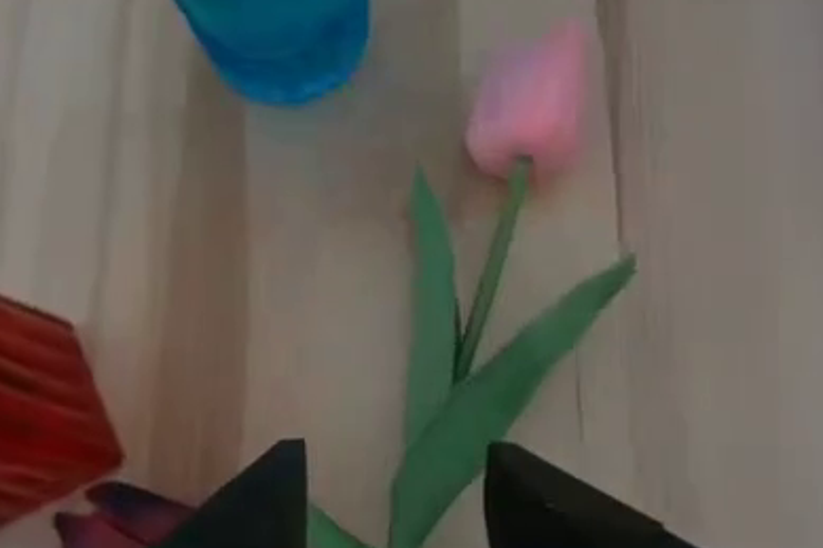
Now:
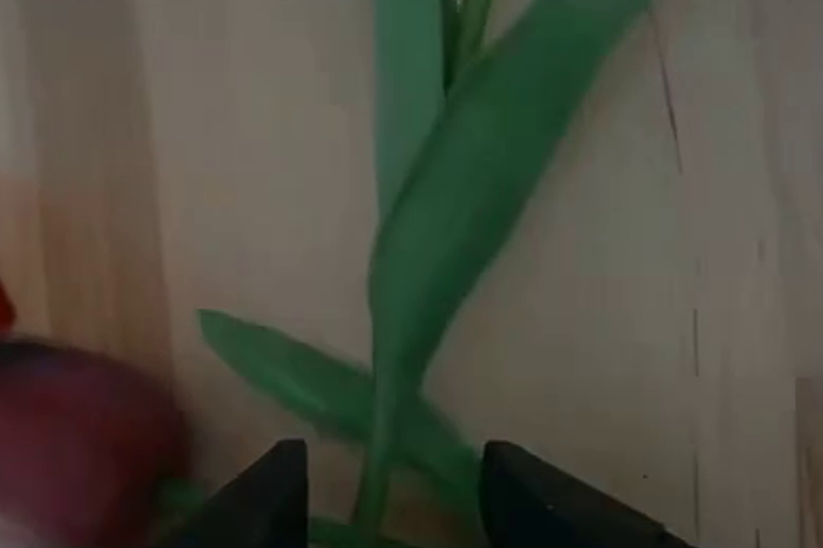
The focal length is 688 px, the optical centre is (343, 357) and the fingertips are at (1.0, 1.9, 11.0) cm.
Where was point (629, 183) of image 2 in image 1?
[554, 453]
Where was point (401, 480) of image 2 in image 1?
out of view
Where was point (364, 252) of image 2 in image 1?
[387, 479]
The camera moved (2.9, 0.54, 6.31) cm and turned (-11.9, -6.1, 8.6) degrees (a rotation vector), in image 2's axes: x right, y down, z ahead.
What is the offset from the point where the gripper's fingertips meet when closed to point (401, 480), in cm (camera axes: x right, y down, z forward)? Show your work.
Match in image 1: out of view, so can't triangulate
Estimated depth ≈ 12.2 cm
Right of the camera = (x − centre x) × depth ÷ focal length = (401 − 343) × 12.2 ÷ 688 = 1.0 cm
Down from the camera = (y − centre y) × depth ÷ focal length = (480 − 357) × 12.2 ÷ 688 = 2.2 cm
Offset = (right, down, depth) − fingertips = (1.0, 2.2, 12.2) − (1.0, 1.9, 11.0) = (0.0, 0.3, 1.2) cm
Between the fingers? maybe
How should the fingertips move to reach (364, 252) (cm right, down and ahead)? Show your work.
Match in image 1: (387, 479)
Lens distortion: small
With the camera's turn undone = (387, 479) rotated by (11.9, 6.1, -8.6) degrees = (467, 322)
Parallax in x = 467 − 364 = 103 px
Pixels from centre = 467 − 343 = 124 px
Depth = (focal length × move right − pixels from centre × move ahead) ÷ parallax = (688 × 2.9 − 124 × 6.31) ÷ 103 = (1995.2 − 782.44) ÷ 103 = 1212.76 ÷ 103 = 11.8 cm
Right of the camera = (x − centre x) × depth ÷ focal length = (364 − 343) × 11.8 ÷ 688 = 0.4 cm
Down from the camera = (y − centre y) × depth ÷ focal length = (252 − 357) × 11.8 ÷ 688 = -1.8 cm
Offset = (right, down, depth) − fingertips = (0.4, -1.8, 11.8) − (1.0, 1.9, 11.0) = (-0.6, -3.7, 0.8) cm
Between the fingers? no
